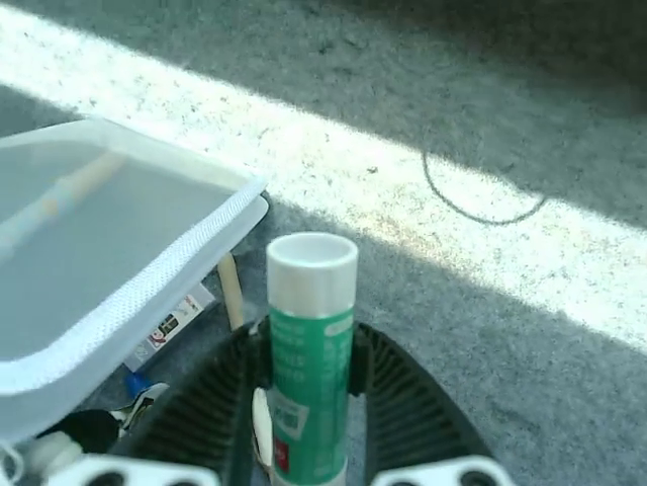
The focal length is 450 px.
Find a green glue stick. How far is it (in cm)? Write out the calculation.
Pixel: (310, 294)
Edges: (272, 359), (349, 359)
Span in pixels = 349 - 272 = 77 px
Real span ≈ 1.9 cm
Depth = focal length × real span / span in pixels = 450 × 1.9 / 77 = 11.1 cm
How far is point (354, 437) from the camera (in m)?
0.258
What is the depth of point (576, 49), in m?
0.326
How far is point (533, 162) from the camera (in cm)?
30.4
